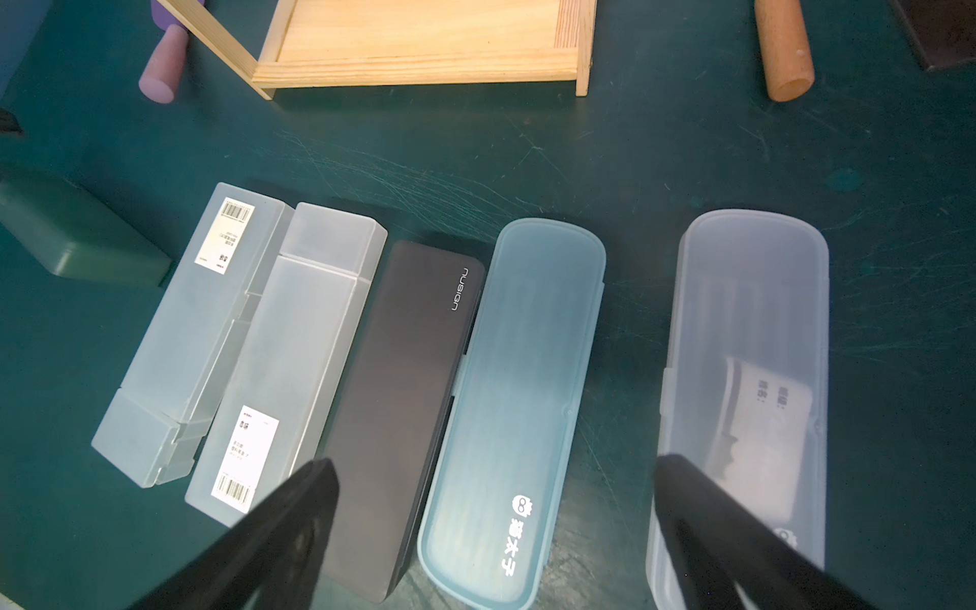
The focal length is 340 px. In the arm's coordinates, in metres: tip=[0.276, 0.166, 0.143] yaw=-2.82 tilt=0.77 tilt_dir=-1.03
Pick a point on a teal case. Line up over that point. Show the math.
Teal case: pixel (496, 490)
Going straight down, the gripper lands at: (527, 439)
Error right in the image ≈ -0.019 m
Error up in the image ≈ -0.028 m
Image right, in the arm's axes = (cos(yaw), sin(yaw)) = (cos(-2.82), sin(-2.82)) = (-0.949, -0.316)
Image up, in the arm's axes = (-sin(yaw), cos(yaw)) = (0.316, -0.949)
Move = error right × image right + error up × image up = -0.019 × (-0.949, -0.316) + (-0.028) × (0.316, -0.949) = (0.009, 0.033) m
New position = tip + move = (0.276, 0.166) + (0.009, 0.033) = (0.285, 0.199) m
Length of the move = √(0.009² + 0.033²) = 0.034 m
Lined up to begin with (within 0.02 m)? 0.034 ≥ 0.02, so no
